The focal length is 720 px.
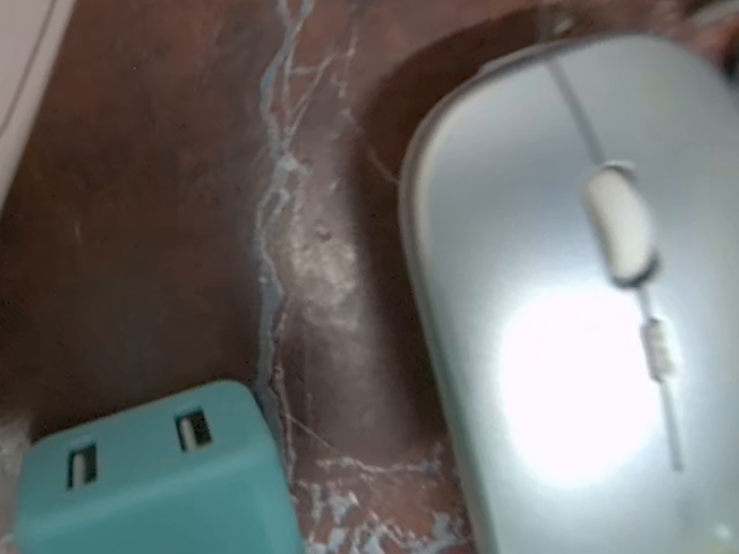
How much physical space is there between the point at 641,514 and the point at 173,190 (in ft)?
0.284

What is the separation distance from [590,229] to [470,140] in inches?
0.84

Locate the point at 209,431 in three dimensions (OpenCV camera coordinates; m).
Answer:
(-0.025, 0.022, 0.111)

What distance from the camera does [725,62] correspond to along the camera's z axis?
0.478ft

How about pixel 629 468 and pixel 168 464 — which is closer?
pixel 168 464

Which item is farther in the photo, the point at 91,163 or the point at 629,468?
the point at 629,468

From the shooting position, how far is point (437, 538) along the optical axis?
15.2 cm

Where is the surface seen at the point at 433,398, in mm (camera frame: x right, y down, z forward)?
(10, 20, 143)

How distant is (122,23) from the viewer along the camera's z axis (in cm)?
10.3

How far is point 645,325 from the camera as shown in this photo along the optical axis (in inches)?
4.90

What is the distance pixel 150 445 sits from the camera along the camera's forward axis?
0.358ft

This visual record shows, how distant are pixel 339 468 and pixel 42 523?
57mm

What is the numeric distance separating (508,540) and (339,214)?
0.174 ft

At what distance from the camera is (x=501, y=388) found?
0.118m

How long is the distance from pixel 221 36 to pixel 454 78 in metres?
0.040

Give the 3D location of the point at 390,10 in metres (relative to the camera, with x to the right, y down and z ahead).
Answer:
(0.003, -0.041, 0.119)

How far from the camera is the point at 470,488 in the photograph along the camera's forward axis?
0.125 m

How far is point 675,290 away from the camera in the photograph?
12.6cm

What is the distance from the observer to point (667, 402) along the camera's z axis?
0.129 m

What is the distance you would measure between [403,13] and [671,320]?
5.9 centimetres
